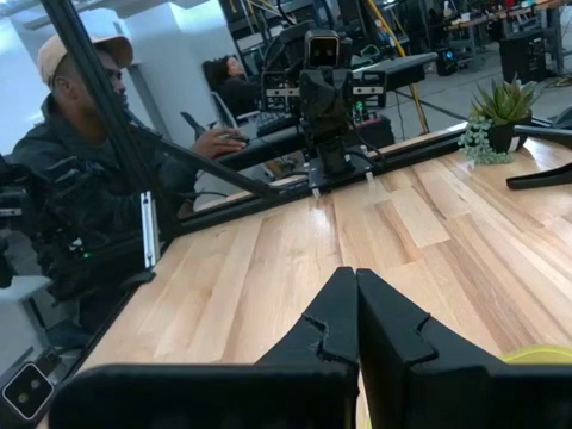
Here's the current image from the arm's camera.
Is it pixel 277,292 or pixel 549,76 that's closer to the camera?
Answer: Pixel 277,292.
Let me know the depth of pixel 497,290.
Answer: 0.340 meters.
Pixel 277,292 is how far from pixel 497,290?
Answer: 0.248 meters.
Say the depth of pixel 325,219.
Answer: 0.625 meters.
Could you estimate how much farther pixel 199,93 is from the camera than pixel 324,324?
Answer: 5.379 meters.
